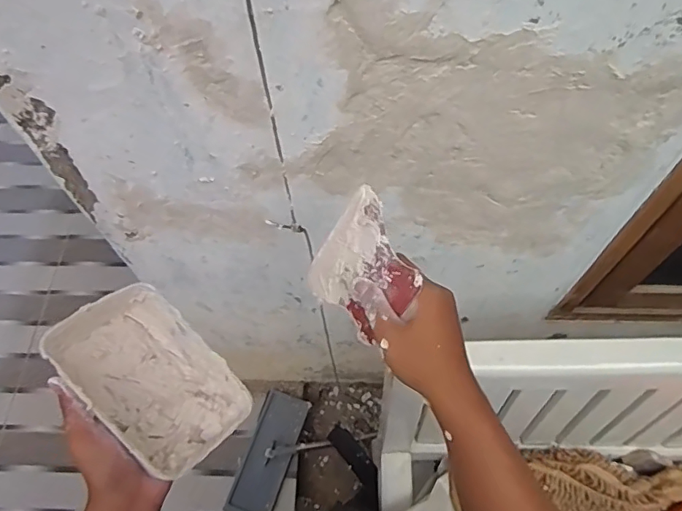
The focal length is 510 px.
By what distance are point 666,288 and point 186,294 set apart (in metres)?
0.890

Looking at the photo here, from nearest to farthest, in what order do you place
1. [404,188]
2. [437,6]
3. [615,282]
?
[437,6] < [404,188] < [615,282]

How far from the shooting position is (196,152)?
1.967 ft

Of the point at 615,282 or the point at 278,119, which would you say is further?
the point at 615,282

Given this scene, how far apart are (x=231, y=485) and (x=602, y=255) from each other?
3.532ft

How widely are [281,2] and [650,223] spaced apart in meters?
0.587

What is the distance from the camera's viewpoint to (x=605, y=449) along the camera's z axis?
91.8 centimetres

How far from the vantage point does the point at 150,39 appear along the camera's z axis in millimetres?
462

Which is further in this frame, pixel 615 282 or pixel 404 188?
pixel 615 282

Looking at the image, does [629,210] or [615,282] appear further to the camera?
[615,282]

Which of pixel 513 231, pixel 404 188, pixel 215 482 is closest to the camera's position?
pixel 404 188

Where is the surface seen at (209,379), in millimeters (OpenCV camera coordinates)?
(-130, 123, 504)

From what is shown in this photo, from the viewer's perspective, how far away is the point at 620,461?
94.0 cm

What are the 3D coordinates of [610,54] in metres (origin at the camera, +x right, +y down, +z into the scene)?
(0.247, -0.184, 0.467)

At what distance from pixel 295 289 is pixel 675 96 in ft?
2.112

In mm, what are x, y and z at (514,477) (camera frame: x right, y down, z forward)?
(133, 170, 392)

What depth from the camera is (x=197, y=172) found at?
0.635m

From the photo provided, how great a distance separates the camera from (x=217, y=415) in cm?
48.4

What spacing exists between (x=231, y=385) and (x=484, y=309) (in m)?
0.634

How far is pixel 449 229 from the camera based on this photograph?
2.421ft

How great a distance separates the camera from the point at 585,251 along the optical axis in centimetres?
78.6

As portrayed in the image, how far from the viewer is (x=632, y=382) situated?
2.299ft

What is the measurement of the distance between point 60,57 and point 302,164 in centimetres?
26.6
